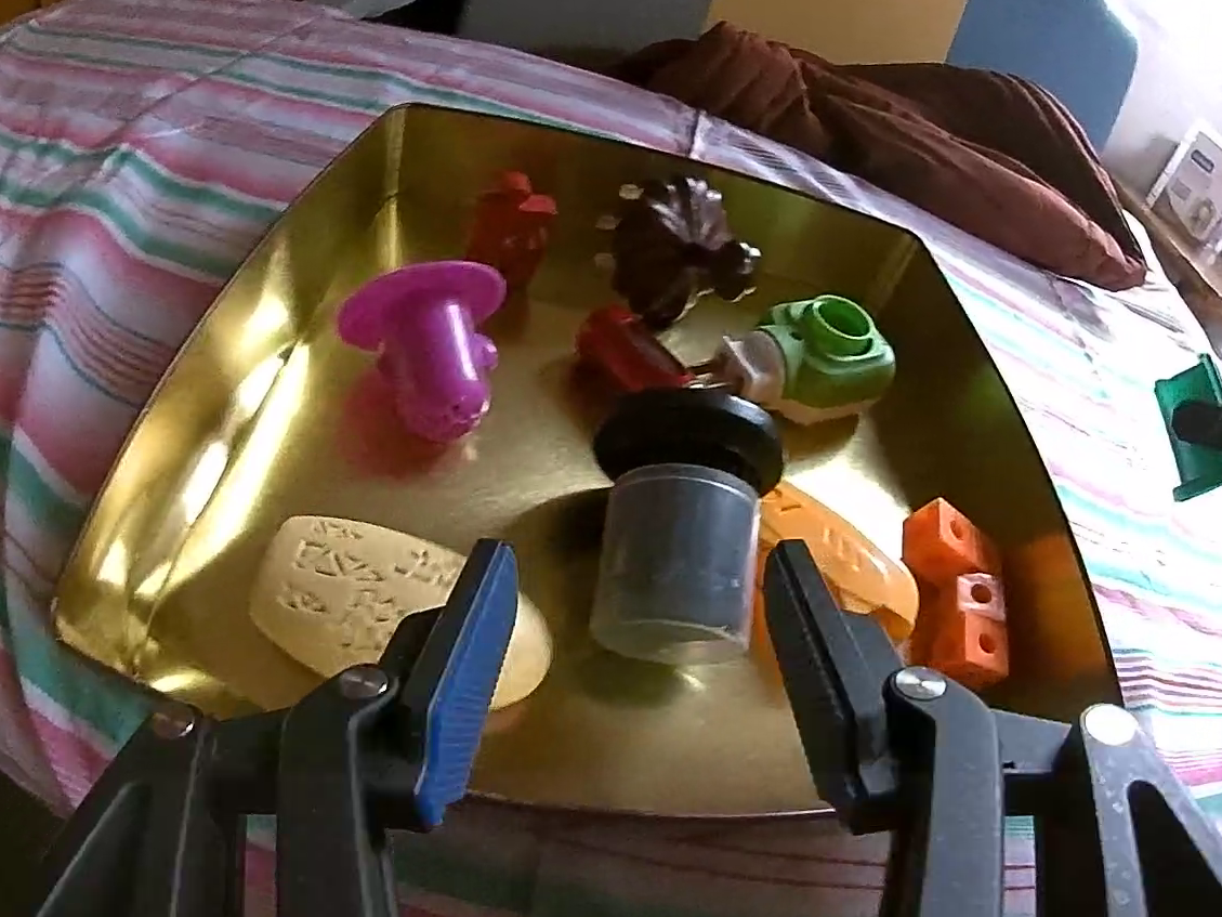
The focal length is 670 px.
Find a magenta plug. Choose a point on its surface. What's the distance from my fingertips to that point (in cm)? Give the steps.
Where the fingertips would meet: pixel (639, 550), depth: about 13.1 cm
Magenta plug: pixel (428, 342), depth: about 19.0 cm
Ahead = object depth - fingertip depth = 19.0 - 13.1 = 5.9 cm
Right of the fingertips: about -6.2 cm
Down from the fingertips: about -4.5 cm
Distance = sqrt(ahead^2 + right^2 + down^2) = sqrt(5.9^2 + (-6.2)^2 + (-4.5)^2) = 9.7 cm
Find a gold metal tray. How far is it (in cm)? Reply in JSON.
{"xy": [222, 380], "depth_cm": 17.3}
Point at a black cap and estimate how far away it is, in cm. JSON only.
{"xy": [688, 437], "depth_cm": 17.8}
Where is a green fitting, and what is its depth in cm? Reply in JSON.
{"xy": [833, 358], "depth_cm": 25.1}
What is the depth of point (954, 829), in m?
0.05
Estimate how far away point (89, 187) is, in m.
0.24
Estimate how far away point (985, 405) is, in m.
0.25
